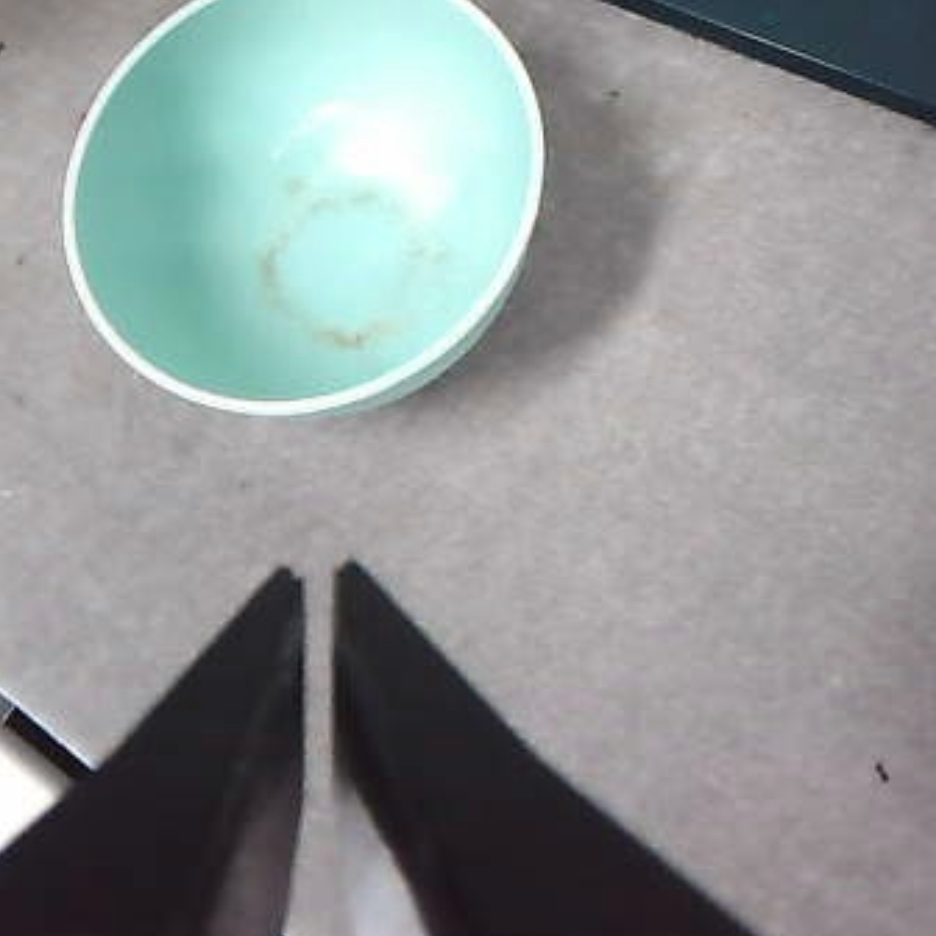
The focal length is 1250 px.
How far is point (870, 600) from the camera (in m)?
0.289
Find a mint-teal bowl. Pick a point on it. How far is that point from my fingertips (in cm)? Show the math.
Where the fingertips would meet: pixel (321, 607), depth ≈ 12.3 cm
Mint-teal bowl: pixel (305, 176), depth ≈ 35.7 cm
Ahead = object depth - fingertip depth = 35.7 - 12.3 = 23.4 cm
Right of the fingertips ≈ -0.3 cm
Down from the fingertips ≈ -6.6 cm
Straight-line distance = √(ahead² + right² + down²) = √(23.4² + (-0.3)² + (-6.6)²) = 24.3 cm
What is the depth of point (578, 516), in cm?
31.3
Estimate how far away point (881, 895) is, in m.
0.269
